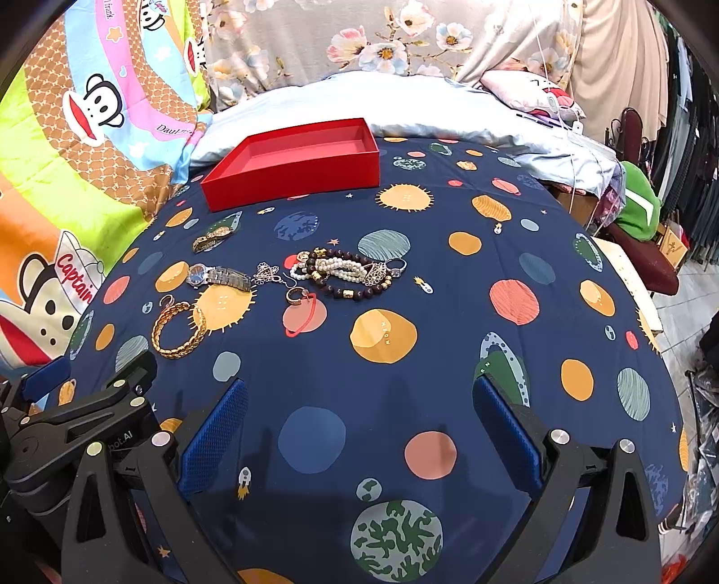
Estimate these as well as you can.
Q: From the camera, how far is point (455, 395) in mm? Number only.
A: 162
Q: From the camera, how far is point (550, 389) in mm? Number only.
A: 154
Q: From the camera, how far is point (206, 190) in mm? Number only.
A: 313
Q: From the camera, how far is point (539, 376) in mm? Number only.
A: 162
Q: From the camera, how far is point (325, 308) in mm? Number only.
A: 216
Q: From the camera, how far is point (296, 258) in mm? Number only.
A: 259
